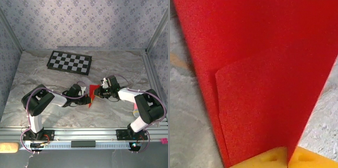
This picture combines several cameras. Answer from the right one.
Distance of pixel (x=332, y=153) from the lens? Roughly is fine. 14 centimetres
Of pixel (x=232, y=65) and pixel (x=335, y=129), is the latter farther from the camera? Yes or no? Yes
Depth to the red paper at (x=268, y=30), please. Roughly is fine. 8 centimetres
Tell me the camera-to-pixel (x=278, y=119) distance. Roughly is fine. 9 centimetres
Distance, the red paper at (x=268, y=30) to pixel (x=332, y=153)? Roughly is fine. 9 centimetres
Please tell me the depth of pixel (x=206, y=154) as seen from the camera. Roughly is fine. 8 centimetres
